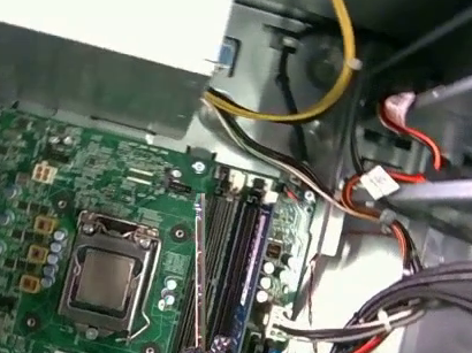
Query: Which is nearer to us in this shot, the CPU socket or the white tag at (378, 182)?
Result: The white tag
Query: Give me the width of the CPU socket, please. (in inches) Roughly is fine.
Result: 2 in
